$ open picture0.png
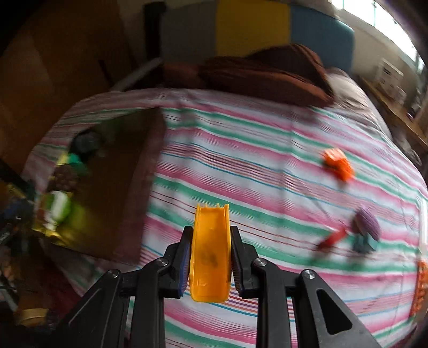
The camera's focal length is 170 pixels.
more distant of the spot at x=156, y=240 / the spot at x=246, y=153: The spot at x=246, y=153
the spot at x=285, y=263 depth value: 0.18m
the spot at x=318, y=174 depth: 0.24m
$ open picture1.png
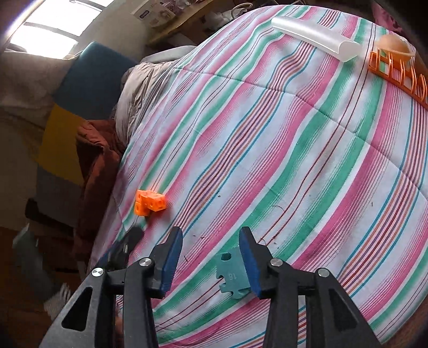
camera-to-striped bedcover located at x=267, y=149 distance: 0.16m
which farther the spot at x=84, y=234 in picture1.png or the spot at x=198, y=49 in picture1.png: The spot at x=84, y=234 in picture1.png
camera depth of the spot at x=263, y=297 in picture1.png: 0.06m
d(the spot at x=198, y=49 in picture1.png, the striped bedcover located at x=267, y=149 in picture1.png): 0.32m
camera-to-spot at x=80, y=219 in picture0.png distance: 0.24m
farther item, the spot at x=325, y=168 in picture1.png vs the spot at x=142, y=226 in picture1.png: The spot at x=142, y=226 in picture1.png
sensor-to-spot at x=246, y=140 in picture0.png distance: 0.29m
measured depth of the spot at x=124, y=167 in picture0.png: 0.29m
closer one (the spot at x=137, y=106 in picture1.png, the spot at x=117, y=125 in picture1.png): The spot at x=137, y=106 in picture1.png
